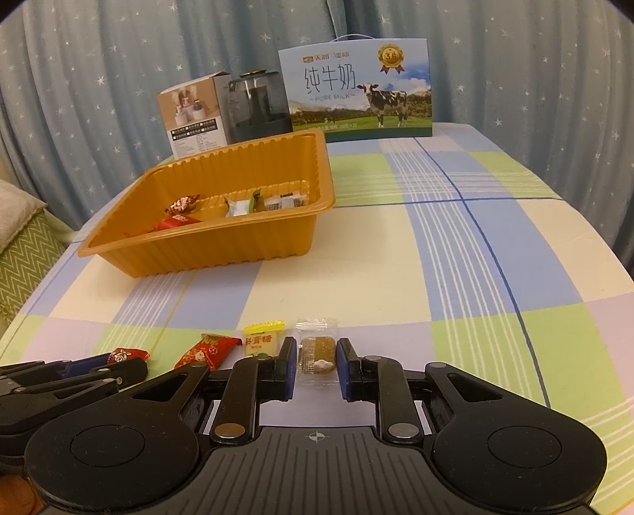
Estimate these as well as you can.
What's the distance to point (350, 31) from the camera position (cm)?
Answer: Roughly 55.1 cm
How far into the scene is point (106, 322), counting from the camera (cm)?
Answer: Roughly 25.1 cm
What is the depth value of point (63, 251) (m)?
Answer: Roughly 0.833 m
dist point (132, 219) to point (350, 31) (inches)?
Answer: Roughly 26.0 in
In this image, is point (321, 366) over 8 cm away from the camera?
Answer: Yes
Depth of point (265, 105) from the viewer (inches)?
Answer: Roughly 19.9 in
